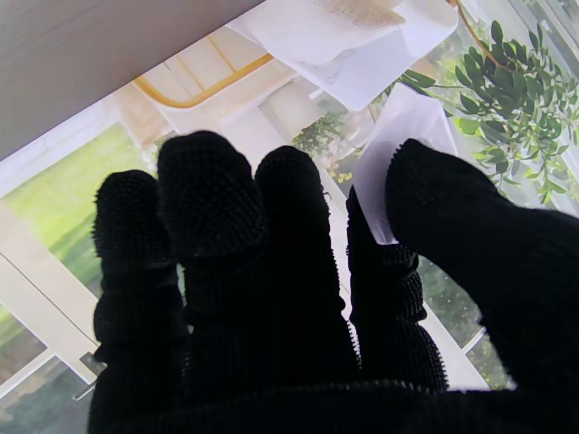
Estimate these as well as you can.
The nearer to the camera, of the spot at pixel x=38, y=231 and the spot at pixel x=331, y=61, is the spot at pixel x=38, y=231.
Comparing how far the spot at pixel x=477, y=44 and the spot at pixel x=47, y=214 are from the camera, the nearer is the spot at pixel x=47, y=214.
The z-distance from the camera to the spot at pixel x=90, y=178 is 17 inches.
